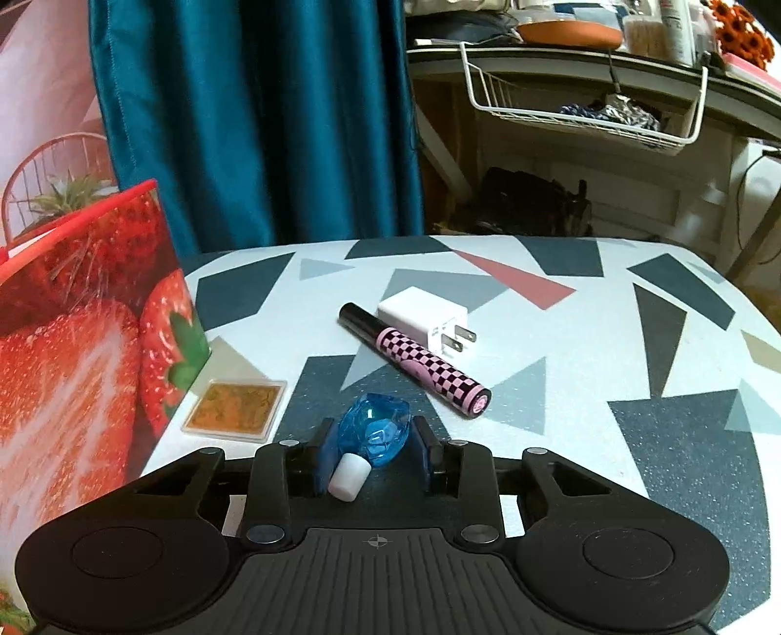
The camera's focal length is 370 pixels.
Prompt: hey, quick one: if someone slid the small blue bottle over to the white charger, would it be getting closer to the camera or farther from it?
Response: Farther.

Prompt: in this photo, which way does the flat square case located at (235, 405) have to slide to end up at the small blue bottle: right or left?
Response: Right.

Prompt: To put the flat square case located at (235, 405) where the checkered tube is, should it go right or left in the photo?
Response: Right.

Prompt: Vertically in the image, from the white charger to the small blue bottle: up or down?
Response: Down.

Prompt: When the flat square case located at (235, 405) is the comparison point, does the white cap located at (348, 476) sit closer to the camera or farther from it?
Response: Closer.

